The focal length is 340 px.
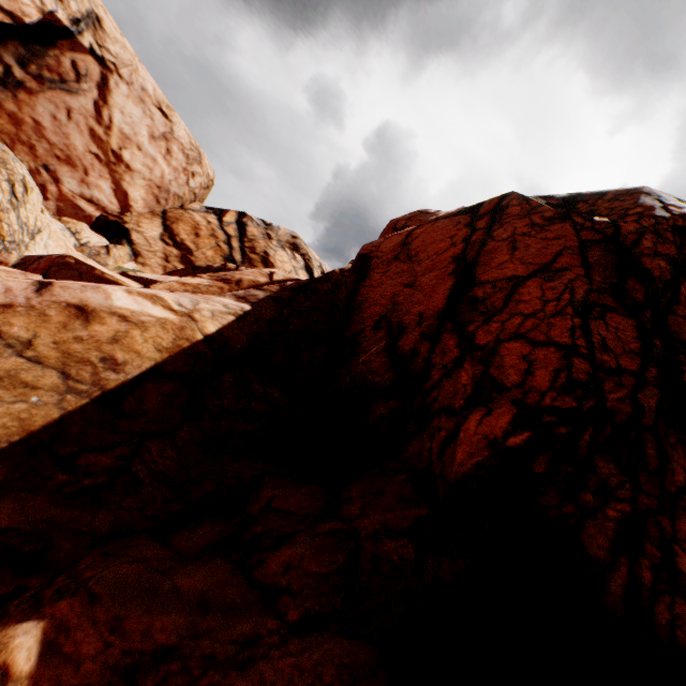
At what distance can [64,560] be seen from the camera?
4.95 m

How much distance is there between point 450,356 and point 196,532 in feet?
22.1

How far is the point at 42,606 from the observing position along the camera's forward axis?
3.77 meters

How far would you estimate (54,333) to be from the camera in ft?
20.8

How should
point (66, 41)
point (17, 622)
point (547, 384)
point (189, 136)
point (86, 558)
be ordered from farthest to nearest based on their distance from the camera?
point (189, 136) → point (66, 41) → point (547, 384) → point (86, 558) → point (17, 622)

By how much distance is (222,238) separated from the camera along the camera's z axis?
34.5m

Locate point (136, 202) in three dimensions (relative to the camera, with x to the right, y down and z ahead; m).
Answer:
(-18.85, -12.87, 31.33)

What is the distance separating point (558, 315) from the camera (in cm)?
789

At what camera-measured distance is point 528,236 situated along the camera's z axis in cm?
1018

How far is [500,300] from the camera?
9.09m

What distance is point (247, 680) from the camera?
3641 millimetres

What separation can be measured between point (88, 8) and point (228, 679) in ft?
133

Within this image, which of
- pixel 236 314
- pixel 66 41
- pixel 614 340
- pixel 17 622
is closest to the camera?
pixel 17 622

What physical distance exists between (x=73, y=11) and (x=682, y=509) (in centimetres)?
4153

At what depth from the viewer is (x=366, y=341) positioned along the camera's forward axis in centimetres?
1120

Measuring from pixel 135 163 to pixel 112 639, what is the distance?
36790mm

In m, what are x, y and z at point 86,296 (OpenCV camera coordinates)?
(-5.23, -0.95, 6.99)

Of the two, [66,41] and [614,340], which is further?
[66,41]

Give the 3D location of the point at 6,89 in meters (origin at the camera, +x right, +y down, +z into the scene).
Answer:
(-23.31, -17.59, 23.80)

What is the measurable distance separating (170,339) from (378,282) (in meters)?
7.42

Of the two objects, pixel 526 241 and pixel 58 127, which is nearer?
pixel 526 241

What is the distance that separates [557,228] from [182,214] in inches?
1343

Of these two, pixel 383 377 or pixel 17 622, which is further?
pixel 383 377
